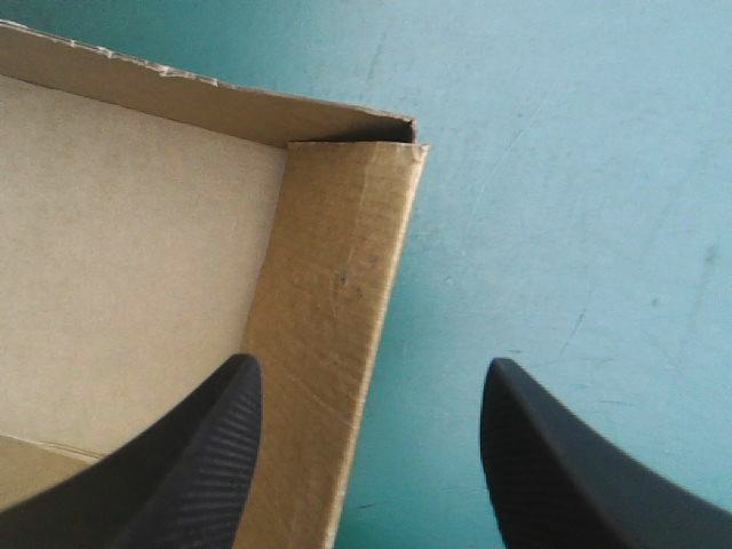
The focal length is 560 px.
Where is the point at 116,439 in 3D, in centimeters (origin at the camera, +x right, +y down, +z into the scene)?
(-12.3, 9.5, 28.2)

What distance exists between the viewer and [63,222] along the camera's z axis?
0.282m

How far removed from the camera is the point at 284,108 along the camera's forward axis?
0.660 ft

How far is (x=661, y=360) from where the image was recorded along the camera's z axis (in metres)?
0.285

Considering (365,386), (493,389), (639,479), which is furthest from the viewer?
(365,386)

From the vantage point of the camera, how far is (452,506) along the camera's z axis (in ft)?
0.929

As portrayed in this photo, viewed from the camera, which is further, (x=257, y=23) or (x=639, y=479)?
(x=257, y=23)

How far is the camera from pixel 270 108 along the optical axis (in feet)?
0.674

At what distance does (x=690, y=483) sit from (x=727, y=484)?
0.019m

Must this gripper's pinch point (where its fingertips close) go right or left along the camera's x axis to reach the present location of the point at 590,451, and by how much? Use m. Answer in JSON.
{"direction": "right", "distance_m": 0.032}

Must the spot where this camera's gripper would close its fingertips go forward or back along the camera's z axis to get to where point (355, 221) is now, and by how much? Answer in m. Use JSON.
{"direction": "forward", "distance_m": 0.077}

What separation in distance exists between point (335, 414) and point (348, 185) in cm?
8.1

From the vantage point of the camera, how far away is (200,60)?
285 millimetres

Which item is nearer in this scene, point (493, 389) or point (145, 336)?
point (493, 389)

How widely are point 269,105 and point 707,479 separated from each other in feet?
0.908

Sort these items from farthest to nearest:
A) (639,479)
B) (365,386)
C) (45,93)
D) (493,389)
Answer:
(45,93)
(365,386)
(493,389)
(639,479)

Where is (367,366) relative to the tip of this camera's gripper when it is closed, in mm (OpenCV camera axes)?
(0, 5, 55)

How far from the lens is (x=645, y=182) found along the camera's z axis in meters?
0.287

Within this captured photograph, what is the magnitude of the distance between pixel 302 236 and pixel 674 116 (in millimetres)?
198

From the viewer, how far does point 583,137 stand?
0.287m

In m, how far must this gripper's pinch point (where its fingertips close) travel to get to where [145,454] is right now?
0.053

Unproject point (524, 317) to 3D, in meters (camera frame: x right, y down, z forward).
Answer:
(0.080, 0.035, 0.285)

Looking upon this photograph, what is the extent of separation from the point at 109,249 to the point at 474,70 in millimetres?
203

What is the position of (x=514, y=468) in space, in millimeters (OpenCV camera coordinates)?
(26, 38, 99)

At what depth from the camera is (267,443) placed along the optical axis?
22.5cm

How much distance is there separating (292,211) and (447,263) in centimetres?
8.4

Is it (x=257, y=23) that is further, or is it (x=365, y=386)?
(x=257, y=23)
